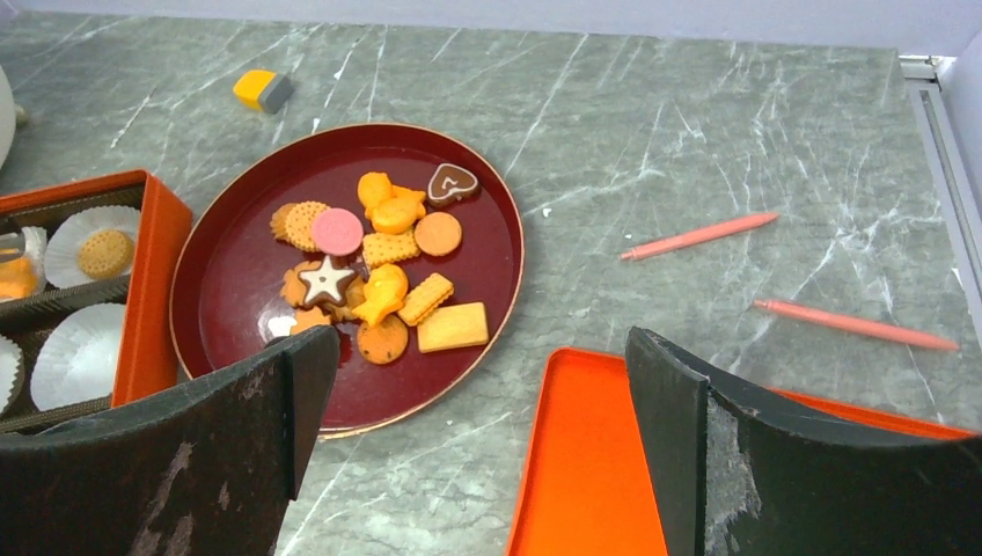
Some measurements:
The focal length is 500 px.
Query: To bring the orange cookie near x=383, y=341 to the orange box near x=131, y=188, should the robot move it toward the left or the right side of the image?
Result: left
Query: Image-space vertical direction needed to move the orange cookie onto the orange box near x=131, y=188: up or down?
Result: up
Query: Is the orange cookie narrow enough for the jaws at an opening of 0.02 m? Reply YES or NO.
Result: NO
